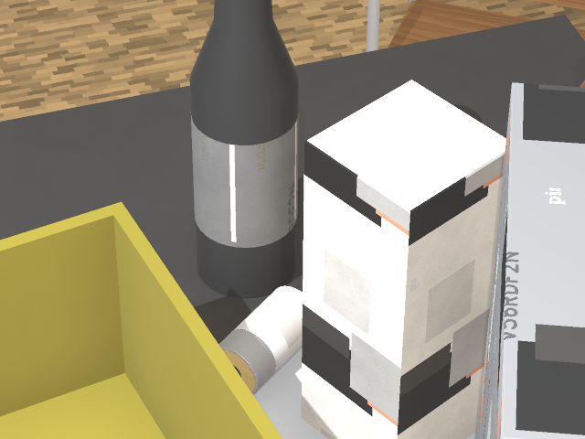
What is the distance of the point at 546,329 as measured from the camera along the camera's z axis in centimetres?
74.6

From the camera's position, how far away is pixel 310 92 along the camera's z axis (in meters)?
1.30

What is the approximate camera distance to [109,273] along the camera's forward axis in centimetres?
104.7

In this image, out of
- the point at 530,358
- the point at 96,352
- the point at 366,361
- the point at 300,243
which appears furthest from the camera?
the point at 300,243

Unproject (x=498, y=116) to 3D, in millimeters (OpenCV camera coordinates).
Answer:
(135, -67, 1283)

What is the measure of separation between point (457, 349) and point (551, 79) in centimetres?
35.7

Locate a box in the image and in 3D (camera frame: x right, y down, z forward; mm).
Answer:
(398, 269), at (51, 24, 937)

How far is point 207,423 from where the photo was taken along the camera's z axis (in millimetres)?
980

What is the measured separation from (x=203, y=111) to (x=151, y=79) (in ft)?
5.64

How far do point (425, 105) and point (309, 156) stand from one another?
0.07 meters

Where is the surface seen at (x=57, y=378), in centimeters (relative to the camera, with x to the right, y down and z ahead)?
(-12.9, 8.7, 107.7)

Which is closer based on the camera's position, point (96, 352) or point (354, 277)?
point (354, 277)

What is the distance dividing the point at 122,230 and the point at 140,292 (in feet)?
0.11

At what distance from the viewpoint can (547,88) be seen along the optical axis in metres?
0.86

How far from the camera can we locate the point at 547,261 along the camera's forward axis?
0.78 m

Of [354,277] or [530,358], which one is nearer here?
[530,358]

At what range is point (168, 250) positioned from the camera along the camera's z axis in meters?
1.18

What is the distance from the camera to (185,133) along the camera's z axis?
4.160ft
